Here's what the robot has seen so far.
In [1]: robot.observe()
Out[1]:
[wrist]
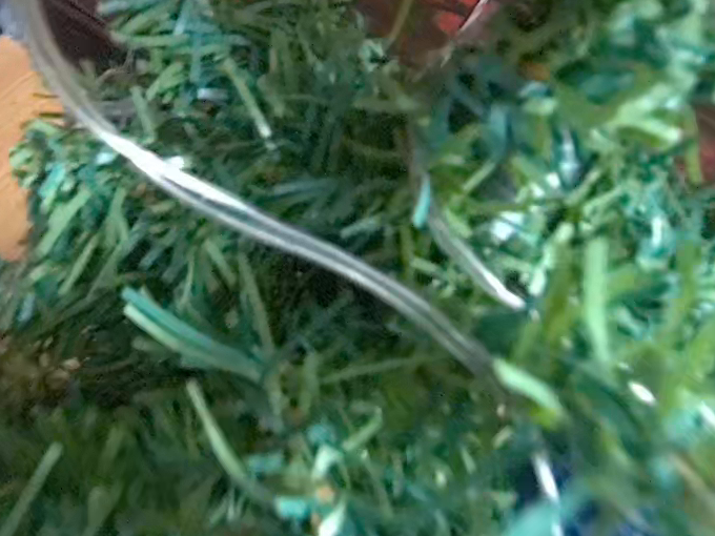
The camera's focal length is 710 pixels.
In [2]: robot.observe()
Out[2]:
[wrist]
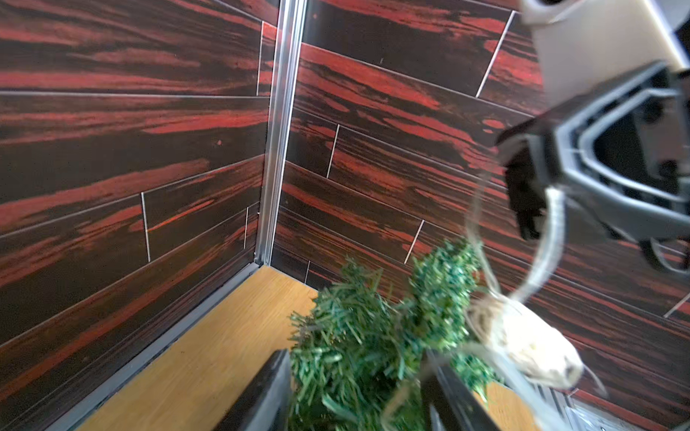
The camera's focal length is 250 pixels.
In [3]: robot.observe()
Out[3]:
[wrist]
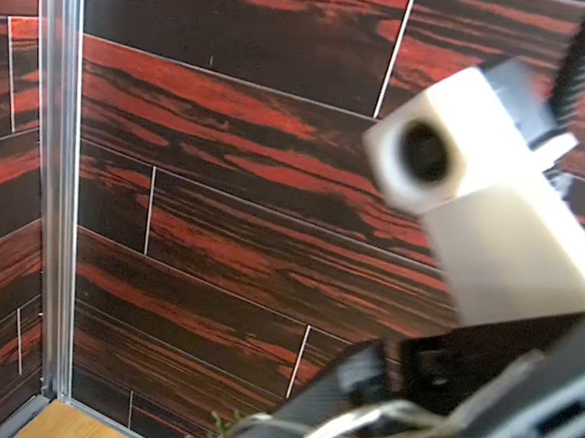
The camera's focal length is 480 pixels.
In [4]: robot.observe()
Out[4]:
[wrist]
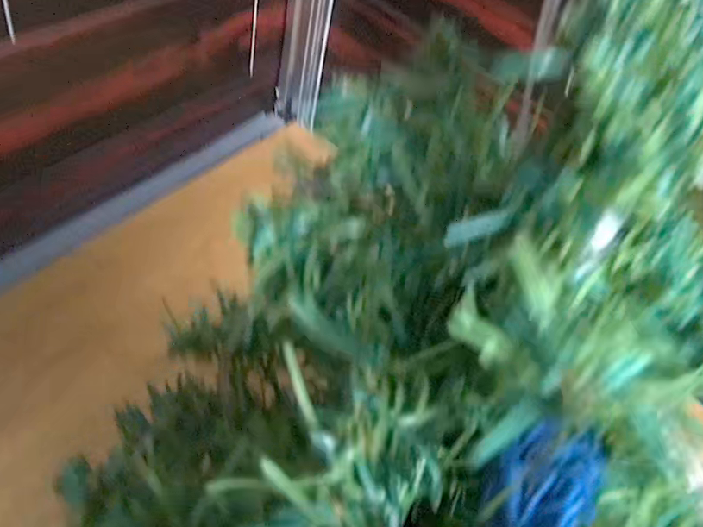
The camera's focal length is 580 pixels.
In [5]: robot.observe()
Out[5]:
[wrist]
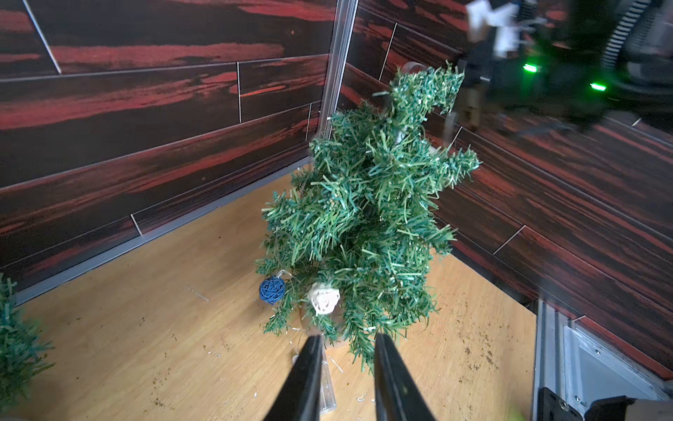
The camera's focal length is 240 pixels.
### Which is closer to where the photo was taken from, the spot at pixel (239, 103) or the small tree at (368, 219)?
The small tree at (368, 219) sits closer.

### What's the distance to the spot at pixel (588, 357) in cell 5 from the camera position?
0.511 metres from the camera.

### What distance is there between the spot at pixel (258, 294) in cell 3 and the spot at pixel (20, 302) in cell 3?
Straight line: 0.322 metres.

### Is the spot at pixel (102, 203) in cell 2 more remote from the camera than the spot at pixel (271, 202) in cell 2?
no

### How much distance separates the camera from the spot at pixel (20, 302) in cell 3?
0.588 metres from the camera.

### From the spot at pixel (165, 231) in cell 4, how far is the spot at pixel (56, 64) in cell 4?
Around 0.147 metres.

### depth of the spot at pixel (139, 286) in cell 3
About 0.616 metres from the camera.

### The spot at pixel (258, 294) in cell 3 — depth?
The spot at pixel (258, 294) in cell 3 sits about 0.571 metres away.

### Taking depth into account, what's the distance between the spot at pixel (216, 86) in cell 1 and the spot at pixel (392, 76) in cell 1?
They're about 0.031 metres apart.

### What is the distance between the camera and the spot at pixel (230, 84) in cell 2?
Maybe 0.402 metres.

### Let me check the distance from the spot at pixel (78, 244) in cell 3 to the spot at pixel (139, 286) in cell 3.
About 0.104 metres.

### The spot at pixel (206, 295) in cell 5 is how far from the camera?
0.402 metres, roughly.

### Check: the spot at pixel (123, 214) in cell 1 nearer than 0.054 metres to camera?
no

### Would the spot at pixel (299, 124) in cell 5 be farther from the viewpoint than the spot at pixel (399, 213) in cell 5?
yes

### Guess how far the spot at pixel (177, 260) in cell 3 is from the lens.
Its depth is about 0.588 metres.

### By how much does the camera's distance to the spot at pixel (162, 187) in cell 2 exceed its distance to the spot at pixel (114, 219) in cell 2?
0.047 metres, approximately.

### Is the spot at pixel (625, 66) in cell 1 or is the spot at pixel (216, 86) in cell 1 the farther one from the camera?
The spot at pixel (216, 86) in cell 1 is more distant.

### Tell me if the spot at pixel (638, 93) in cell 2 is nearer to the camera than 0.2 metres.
yes

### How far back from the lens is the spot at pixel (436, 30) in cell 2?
0.410 metres or so.

